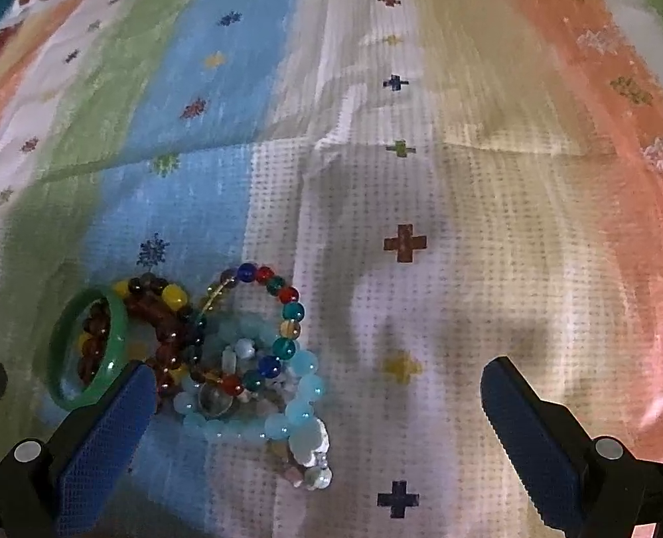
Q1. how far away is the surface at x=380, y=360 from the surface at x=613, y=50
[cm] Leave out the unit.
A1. 32.0

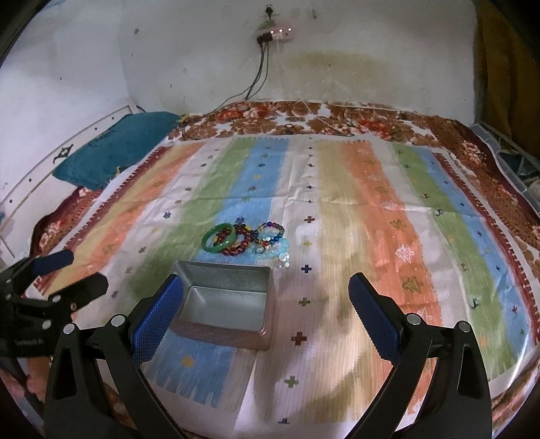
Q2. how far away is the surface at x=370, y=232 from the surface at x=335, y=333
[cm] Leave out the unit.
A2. 21.2

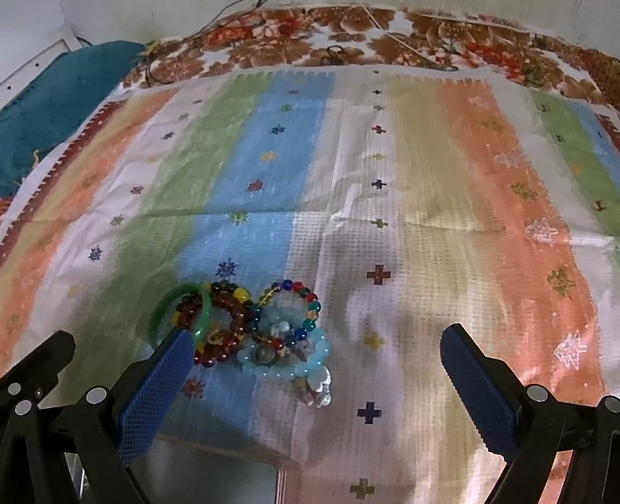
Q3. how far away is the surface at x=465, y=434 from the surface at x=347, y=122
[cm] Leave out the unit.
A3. 40.0

